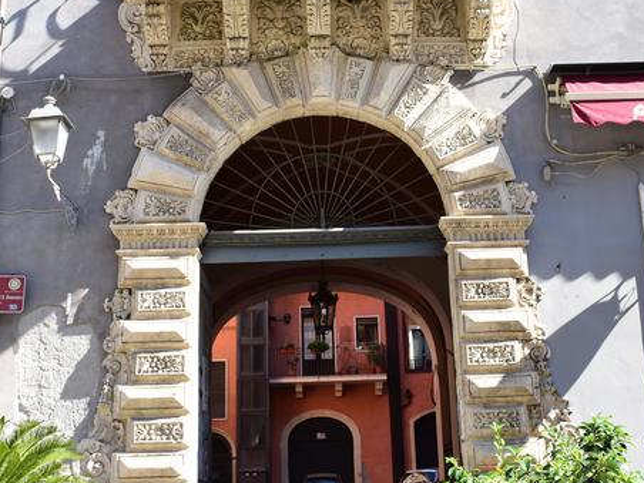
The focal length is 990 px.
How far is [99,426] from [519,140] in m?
4.87

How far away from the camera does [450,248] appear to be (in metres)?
9.53

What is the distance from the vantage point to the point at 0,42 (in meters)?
10.1

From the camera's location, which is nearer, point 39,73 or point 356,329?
point 39,73

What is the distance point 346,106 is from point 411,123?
2.18ft

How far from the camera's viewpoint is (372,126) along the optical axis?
1026 cm

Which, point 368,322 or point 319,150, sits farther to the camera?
point 368,322

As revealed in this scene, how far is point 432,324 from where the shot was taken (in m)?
14.8

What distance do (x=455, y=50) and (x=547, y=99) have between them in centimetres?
106

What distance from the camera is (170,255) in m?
9.54

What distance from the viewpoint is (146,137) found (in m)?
9.77

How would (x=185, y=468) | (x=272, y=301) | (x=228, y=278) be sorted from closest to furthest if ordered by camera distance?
(x=185, y=468) < (x=228, y=278) < (x=272, y=301)

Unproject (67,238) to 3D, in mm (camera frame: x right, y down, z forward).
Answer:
(-2451, -38, 9612)

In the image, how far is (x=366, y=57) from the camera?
391 inches

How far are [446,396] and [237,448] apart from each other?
16832mm

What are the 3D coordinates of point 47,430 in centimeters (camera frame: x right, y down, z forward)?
(-224, 154, 831)

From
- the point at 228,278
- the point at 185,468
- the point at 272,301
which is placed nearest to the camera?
the point at 185,468

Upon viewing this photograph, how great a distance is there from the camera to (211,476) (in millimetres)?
12322

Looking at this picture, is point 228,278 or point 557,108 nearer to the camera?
point 557,108

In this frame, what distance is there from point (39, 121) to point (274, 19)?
2.62 metres

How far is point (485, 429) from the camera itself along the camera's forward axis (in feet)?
29.9

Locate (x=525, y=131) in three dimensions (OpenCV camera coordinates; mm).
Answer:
(2051, -1109, 9861)

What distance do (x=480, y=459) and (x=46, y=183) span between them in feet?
16.1
